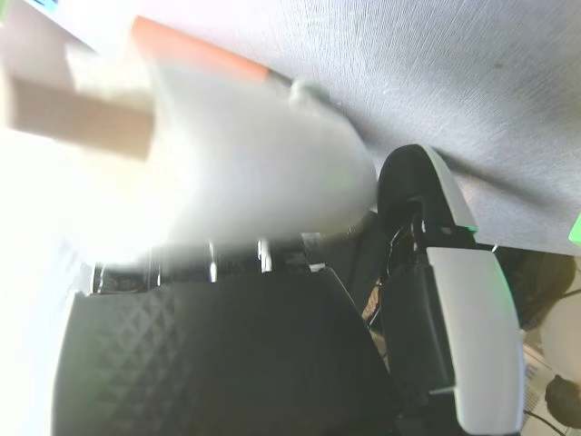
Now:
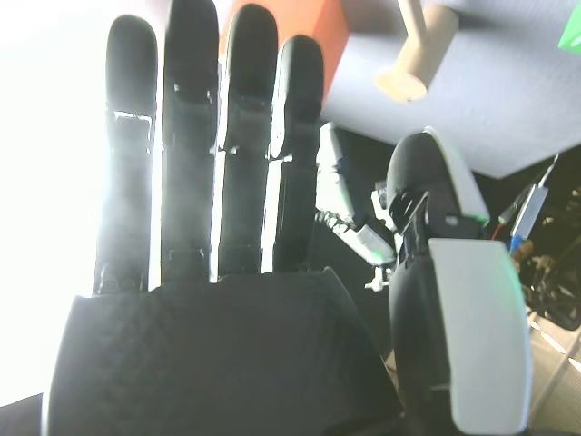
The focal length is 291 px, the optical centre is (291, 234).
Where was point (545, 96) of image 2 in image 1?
[511, 221]
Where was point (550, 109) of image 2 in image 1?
[512, 227]
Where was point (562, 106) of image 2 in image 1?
[526, 230]
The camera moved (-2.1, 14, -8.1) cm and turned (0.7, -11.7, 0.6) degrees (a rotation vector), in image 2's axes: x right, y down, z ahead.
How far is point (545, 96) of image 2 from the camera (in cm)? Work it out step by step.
In image 1: (511, 221)
Lens distortion: too large to triangulate
Estimated depth ≈ 30.0 cm
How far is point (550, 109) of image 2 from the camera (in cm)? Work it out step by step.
In image 1: (512, 227)
Lens distortion: too large to triangulate
Estimated depth ≈ 31.7 cm
